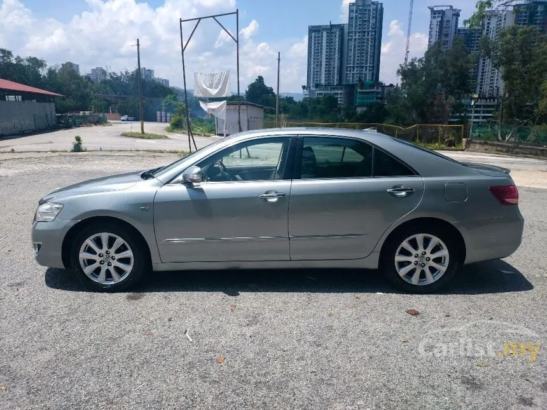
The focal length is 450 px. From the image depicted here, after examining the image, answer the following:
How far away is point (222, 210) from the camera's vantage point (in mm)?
4277

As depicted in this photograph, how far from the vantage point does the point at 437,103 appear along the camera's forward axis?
4400 centimetres

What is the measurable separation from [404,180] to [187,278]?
249 cm

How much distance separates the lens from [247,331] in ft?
12.0

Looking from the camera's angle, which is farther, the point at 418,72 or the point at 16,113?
the point at 418,72

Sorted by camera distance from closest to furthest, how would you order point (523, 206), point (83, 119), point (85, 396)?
point (85, 396)
point (523, 206)
point (83, 119)

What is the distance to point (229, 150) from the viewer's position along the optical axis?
4.50m

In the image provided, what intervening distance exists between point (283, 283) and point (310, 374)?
5.56 ft

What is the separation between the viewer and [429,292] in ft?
14.5

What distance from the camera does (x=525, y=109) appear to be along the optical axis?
3291 cm

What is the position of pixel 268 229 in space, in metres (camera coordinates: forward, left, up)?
(4.31, 0.05, -0.23)

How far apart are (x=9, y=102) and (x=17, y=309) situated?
122 feet

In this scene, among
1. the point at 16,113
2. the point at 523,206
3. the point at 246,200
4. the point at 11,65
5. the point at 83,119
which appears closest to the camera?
the point at 246,200

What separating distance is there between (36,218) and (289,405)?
10.5 feet

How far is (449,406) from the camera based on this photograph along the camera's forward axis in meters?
2.75

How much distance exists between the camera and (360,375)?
3.06 m

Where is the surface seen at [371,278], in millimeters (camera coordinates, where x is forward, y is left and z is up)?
(4871, -1062, -796)

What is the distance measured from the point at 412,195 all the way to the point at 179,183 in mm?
2256

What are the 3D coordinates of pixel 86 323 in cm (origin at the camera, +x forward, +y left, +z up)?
(379, 159, -101)

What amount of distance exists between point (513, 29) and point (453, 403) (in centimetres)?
3444

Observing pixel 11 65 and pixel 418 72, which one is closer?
pixel 418 72

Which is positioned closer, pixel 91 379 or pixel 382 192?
pixel 91 379

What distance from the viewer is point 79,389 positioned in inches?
114
